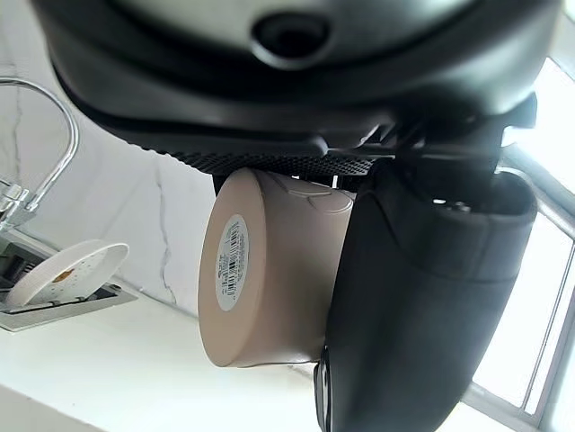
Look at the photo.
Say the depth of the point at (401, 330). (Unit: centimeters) Roughly 6.0 cm from the viewpoint.
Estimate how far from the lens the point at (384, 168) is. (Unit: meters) 0.061 m.
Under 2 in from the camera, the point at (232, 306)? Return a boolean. False
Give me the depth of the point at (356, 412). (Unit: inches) 2.8 in.
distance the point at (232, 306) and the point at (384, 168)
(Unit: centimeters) The distance is about 6.1 cm.
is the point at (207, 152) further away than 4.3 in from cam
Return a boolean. False
